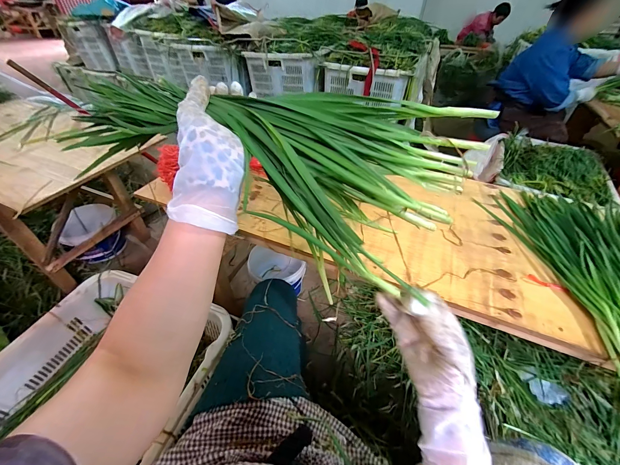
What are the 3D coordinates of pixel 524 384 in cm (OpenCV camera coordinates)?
(71.9, 50.9, 90.4)

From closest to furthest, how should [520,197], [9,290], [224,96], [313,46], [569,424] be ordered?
[224,96], [520,197], [569,424], [9,290], [313,46]

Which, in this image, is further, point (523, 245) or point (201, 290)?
point (523, 245)

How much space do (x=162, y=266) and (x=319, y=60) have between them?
1596mm

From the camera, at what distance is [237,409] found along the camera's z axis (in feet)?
1.503

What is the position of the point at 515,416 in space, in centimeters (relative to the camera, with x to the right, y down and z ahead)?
(66.5, 59.7, 87.5)

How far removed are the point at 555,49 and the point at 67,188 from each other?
2481 millimetres

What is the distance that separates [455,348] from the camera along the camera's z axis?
0.271 metres

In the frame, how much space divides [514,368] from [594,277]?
0.626 meters

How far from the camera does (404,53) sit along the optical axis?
1.389 metres

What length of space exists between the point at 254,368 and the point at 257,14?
2.557 meters

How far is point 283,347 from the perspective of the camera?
21.16 inches

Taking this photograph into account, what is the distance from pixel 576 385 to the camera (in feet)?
2.991

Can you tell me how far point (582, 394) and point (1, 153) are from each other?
204.7cm

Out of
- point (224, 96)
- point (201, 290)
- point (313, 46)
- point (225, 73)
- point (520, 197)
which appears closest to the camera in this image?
point (201, 290)

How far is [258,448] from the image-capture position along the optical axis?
0.426m

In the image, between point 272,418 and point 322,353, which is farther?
point 322,353

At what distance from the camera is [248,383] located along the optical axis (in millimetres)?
481

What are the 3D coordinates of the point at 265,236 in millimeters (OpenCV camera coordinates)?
(-97, 8, 589)

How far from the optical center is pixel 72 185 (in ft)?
2.408

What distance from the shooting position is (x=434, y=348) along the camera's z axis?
0.927 feet

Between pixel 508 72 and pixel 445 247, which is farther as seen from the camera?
pixel 508 72

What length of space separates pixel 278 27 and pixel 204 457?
94.20 inches
